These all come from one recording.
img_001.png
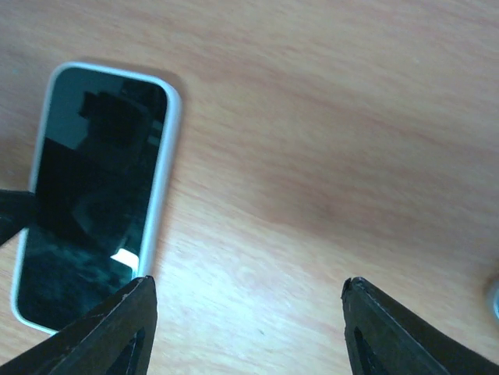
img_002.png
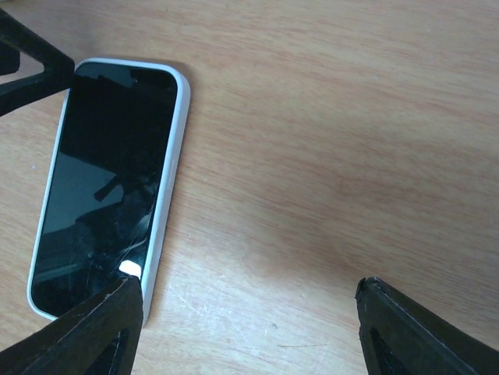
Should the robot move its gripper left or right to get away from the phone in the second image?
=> right
